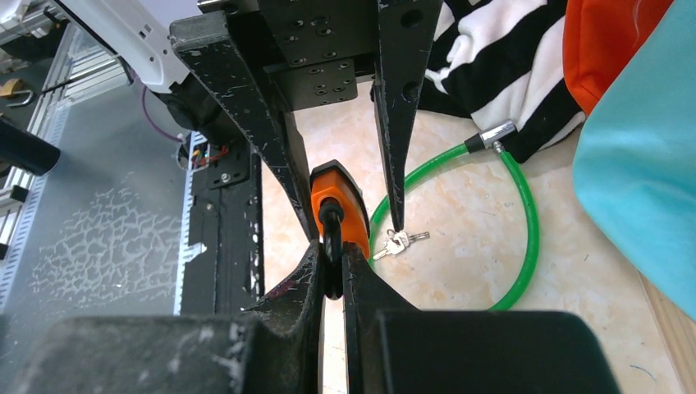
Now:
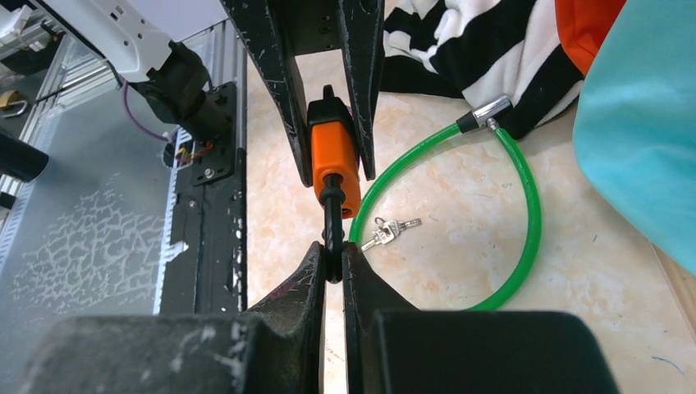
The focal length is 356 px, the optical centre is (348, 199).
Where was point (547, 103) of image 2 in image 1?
[550, 132]
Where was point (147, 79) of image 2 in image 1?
[170, 91]
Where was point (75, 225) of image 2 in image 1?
[91, 221]
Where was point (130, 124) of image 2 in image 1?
[145, 124]
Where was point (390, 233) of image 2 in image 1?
[400, 244]
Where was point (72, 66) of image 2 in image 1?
[79, 58]
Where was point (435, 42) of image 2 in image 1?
[447, 65]
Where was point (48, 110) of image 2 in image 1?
[56, 102]
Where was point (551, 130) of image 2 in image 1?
[552, 154]
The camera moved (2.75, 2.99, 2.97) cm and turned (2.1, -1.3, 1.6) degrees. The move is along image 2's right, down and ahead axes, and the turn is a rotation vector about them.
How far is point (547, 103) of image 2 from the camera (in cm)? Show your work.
Match in image 1: (550, 132)
Lens distortion: small
Corrected for the turn = (550, 132) rotated by (-2.1, 1.3, -1.6) degrees = (558, 139)
Disparity in y = 139 − 103 = 36 px
Pixels from centre = 139 − 199 = -60 px
Depth = (focal length × move down − pixels from centre × move ahead) ÷ disparity = (356 × 2.99 − (-60) × 2.97) ÷ 36 = (1064.44 − (-178.2)) ÷ 36 = 1242.64 ÷ 36 = 34.5 cm
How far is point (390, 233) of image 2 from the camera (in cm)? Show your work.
Match in image 1: (400, 244)
Lens distortion: small
Corrected for the turn = (400, 244) rotated by (-2.1, 1.3, -1.6) degrees = (410, 256)
Disparity in y = 256 − 233 = 23 px
Pixels from centre = 256 − 199 = 57 px
Depth = (focal length × move down − pixels from centre × move ahead) ÷ disparity = (356 × 2.99 − 57 × 2.97) ÷ 23 = (1064.44 − 169.29) ÷ 23 = 895.15 ÷ 23 = 38.9 cm
